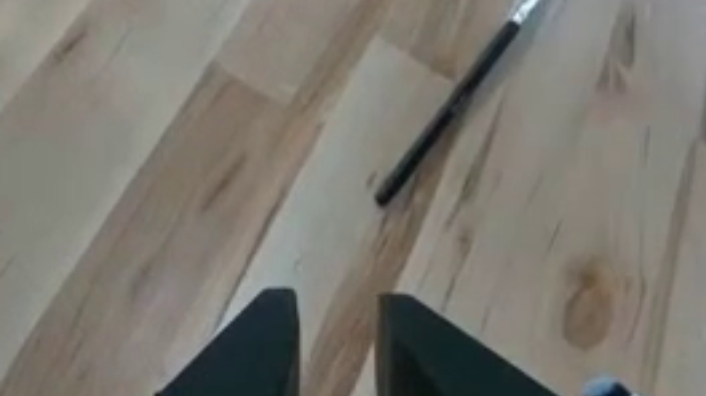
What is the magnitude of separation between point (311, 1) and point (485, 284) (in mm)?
119

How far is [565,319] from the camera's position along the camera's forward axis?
0.30 metres

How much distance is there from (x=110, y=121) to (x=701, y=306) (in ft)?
0.72

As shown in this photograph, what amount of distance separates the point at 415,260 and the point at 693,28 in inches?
7.64

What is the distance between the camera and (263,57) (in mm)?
296

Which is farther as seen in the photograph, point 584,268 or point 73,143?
point 584,268

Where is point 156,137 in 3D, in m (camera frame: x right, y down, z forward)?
(-0.062, -0.019, 0.267)

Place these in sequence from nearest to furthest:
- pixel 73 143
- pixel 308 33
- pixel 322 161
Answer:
pixel 73 143 < pixel 322 161 < pixel 308 33

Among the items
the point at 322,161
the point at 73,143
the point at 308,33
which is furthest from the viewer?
the point at 308,33

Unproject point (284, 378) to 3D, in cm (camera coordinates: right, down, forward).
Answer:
(-0.6, 1.7, 8.0)

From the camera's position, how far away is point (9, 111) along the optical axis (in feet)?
0.82

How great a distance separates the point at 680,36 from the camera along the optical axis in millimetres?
388

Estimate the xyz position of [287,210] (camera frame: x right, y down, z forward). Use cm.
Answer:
(-2.1, 0.4, 27.4)

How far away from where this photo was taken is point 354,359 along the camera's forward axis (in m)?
0.26

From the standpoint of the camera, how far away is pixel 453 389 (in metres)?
0.08

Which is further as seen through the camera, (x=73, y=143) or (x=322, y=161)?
(x=322, y=161)

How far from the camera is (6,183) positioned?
0.24m

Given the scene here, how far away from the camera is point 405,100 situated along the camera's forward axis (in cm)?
31.2

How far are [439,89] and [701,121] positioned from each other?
122 millimetres

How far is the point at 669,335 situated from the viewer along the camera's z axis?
0.31m

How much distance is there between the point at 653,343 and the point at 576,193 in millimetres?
58

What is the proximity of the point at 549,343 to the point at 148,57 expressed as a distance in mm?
161

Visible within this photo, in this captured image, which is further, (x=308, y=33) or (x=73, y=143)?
(x=308, y=33)
